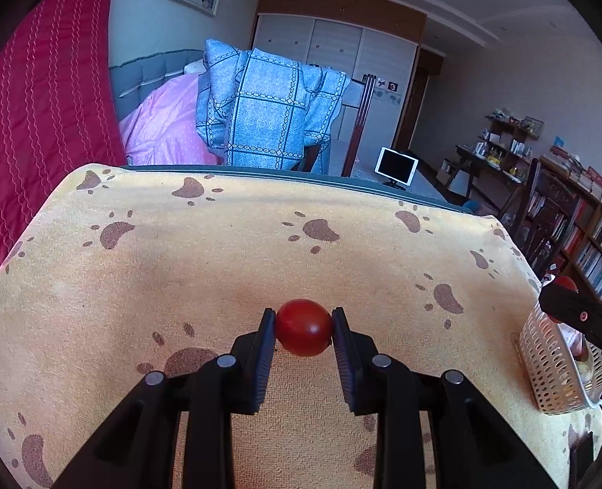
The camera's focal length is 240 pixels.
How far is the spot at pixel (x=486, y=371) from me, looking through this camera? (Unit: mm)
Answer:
Looks like 154mm.
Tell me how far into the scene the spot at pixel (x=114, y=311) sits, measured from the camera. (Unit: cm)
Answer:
Looks like 14.2cm.
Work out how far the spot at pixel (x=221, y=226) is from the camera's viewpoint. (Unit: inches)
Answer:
About 9.7in.
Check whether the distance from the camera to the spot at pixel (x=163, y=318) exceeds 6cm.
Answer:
Yes.
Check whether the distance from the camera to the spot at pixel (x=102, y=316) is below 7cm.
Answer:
No.
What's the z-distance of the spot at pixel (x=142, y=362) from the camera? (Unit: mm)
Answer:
About 124mm from the camera.
